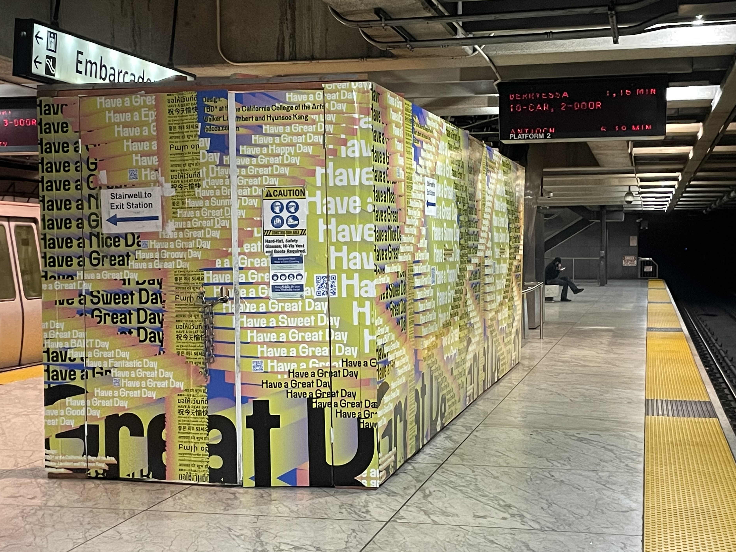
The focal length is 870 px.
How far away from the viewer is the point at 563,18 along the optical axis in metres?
6.79

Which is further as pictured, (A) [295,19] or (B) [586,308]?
(B) [586,308]

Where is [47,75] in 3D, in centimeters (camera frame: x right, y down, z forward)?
(-208, -130, 564)

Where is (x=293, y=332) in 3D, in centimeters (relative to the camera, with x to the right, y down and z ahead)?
(-46, 35, 530)

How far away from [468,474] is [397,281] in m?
1.33

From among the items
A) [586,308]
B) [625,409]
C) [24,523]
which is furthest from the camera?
[586,308]

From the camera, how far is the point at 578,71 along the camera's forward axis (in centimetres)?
926

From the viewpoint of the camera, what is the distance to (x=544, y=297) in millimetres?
19342

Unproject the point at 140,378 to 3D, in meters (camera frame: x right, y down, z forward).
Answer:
(-1.44, 0.65, 5.46)

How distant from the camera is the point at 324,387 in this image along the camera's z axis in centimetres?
529

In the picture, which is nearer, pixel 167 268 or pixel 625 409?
pixel 167 268

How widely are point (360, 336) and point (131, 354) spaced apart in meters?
1.48

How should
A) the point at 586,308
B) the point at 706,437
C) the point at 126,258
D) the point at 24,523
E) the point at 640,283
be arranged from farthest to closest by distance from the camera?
the point at 640,283 → the point at 586,308 → the point at 706,437 → the point at 126,258 → the point at 24,523

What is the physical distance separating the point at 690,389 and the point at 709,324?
2062 centimetres

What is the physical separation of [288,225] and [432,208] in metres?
1.59

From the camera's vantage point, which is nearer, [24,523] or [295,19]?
[24,523]

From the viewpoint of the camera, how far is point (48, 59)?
5.64 m

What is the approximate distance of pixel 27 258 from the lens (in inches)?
461

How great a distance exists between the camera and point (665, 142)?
14434 mm

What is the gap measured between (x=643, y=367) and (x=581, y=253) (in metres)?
33.0

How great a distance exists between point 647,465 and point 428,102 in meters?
6.36

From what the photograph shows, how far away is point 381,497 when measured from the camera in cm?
511

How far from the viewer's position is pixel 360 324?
524cm
